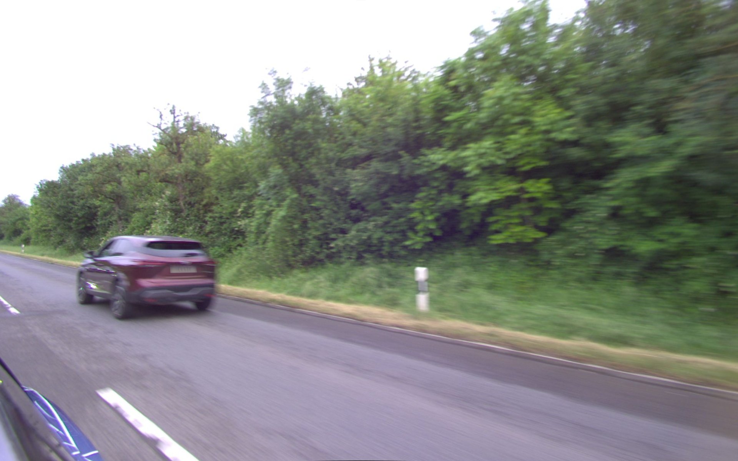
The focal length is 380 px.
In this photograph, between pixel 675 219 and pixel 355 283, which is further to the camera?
pixel 355 283

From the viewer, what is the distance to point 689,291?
24.5 feet

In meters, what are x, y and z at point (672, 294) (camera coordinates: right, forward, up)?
(6.13, 7.61, -1.25)

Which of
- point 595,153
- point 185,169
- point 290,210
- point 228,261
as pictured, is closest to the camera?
point 228,261

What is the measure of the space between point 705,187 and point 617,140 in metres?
2.09

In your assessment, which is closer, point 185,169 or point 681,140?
point 681,140

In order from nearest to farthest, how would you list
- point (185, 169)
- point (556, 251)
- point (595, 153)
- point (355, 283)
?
point (595, 153) < point (556, 251) < point (355, 283) < point (185, 169)

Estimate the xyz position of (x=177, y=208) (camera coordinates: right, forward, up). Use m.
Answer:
(-10.12, 20.93, 1.10)

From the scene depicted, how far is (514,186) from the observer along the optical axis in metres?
11.2

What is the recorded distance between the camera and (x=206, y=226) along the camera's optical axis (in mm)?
21111

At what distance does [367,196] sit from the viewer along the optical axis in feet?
40.9

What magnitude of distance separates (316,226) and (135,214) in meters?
20.3

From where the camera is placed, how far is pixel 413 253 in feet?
41.2

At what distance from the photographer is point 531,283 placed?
9774 millimetres

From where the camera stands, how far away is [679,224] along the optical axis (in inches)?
295

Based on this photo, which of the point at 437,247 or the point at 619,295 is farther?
the point at 437,247

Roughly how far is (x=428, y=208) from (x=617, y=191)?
4857 mm

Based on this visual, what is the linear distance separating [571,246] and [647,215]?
1.80m

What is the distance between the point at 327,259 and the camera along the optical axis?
14666 millimetres

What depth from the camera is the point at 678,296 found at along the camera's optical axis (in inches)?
292

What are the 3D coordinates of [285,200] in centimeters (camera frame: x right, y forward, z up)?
(-287, 1424, 103)

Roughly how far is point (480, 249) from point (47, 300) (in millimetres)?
11430

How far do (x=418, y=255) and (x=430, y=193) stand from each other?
2089 mm
